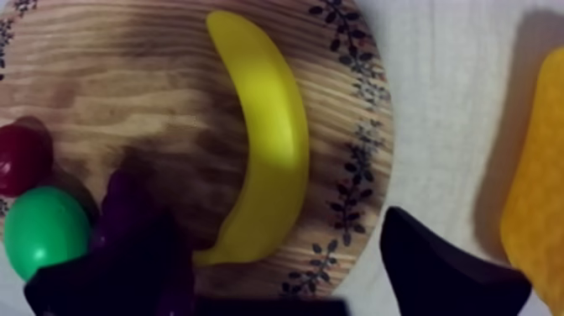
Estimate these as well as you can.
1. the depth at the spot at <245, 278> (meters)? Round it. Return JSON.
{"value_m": 0.20}
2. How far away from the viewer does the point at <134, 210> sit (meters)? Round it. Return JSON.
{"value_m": 0.15}
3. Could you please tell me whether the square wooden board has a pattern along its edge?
The board is round, with a leafy edge pattern.
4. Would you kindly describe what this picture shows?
A yellow banana lies on a patterned wooden board beside red, green and dark purple items, with a bumpy orange-yellow object on the pale surface to the right and dark gripper fingers in the foreground.
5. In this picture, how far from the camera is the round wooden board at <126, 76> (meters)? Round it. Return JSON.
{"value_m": 0.17}
